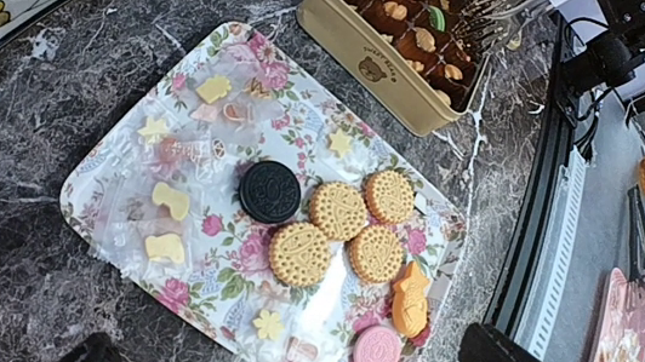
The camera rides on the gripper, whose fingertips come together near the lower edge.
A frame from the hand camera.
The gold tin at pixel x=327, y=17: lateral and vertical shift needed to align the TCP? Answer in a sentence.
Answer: Shift it 3.5 cm to the right and 3.9 cm up.
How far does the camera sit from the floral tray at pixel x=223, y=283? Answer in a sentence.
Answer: I'd say 27.2 cm.
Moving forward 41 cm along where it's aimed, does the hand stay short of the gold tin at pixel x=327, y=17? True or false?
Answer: false
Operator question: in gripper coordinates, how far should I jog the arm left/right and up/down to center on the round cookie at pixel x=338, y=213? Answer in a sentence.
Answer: The alignment correction needed for the round cookie at pixel x=338, y=213 in gripper coordinates is 3.8 cm to the right and 9.4 cm down.
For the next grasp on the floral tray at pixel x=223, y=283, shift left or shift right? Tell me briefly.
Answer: Left for the floral tray at pixel x=223, y=283.
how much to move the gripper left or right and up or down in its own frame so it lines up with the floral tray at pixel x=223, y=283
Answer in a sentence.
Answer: To line the gripper up with the floral tray at pixel x=223, y=283 in its own frame, it should move 4.5 cm to the left and 11.5 cm down.
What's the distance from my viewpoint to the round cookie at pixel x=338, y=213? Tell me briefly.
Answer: Close to 31.4 cm.
